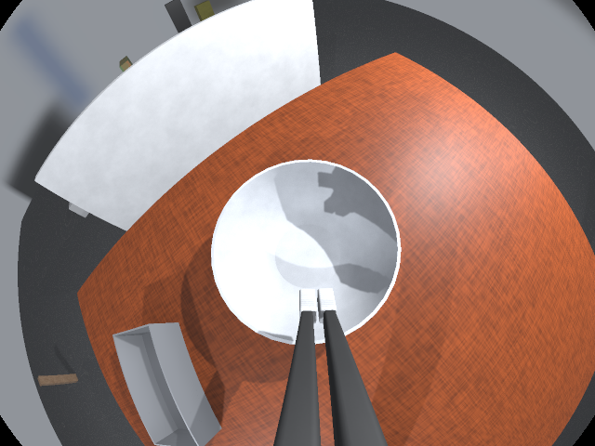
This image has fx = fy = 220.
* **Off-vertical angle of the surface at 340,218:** 51 degrees
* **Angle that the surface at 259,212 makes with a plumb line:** 38 degrees
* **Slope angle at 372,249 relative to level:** 52 degrees
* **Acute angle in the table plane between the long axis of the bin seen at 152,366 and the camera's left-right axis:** 68 degrees
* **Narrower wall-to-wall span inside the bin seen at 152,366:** 7 cm
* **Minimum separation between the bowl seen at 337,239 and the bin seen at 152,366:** 10 cm
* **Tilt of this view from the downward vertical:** 21 degrees
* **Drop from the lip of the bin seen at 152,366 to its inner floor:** 5 cm
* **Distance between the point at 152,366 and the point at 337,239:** 30 cm
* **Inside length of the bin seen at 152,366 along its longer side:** 15 cm
